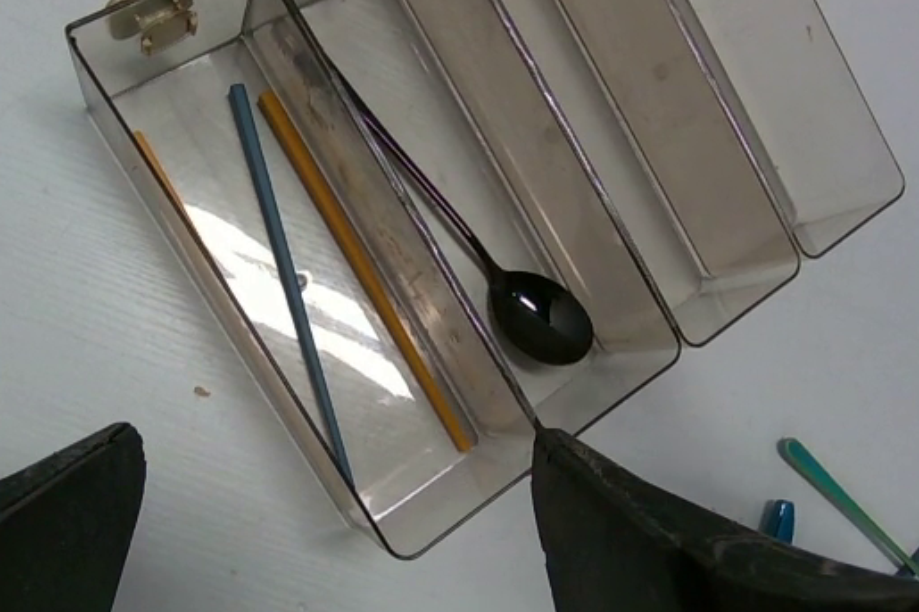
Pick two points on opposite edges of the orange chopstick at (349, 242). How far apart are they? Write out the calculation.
Real size ≈ 18.9 cm
Edges: (264, 95), (469, 448)
Size in the image = √((469 - 264)² + (448 - 95)²) = 408 px
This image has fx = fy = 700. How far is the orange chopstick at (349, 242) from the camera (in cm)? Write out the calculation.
Distance = focal length · real size / size in the image = 700 · 18.9 / 408 = 32.4 cm
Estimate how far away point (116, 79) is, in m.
0.29
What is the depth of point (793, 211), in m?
0.40
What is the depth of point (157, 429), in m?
0.30
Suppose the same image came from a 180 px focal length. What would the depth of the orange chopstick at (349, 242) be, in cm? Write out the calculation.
Distance = focal length · real size / size in the image = 180 · 18.9 / 408 = 8.3 cm
